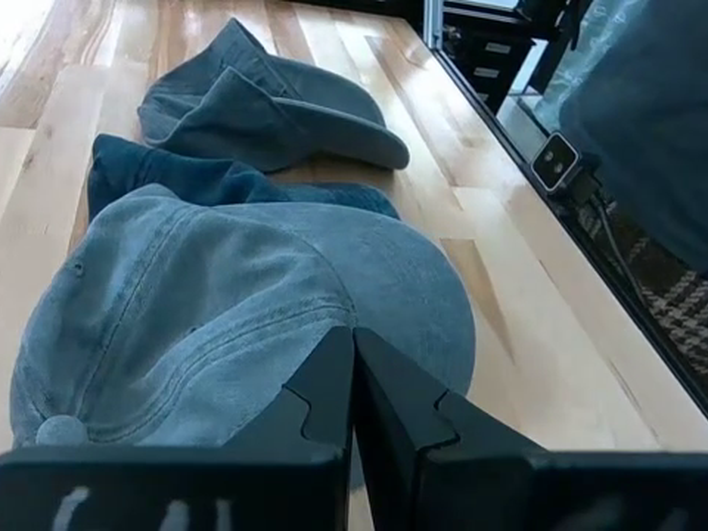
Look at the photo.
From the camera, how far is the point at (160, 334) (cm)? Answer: Close to 19.6 cm.
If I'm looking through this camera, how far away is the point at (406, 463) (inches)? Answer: 2.6 in.
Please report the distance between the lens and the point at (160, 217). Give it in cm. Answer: 21.6 cm from the camera.
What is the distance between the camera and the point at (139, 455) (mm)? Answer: The depth is 33 mm.
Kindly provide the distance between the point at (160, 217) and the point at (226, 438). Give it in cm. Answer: Roughly 10.9 cm.
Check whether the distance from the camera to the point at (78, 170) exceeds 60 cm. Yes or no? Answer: No
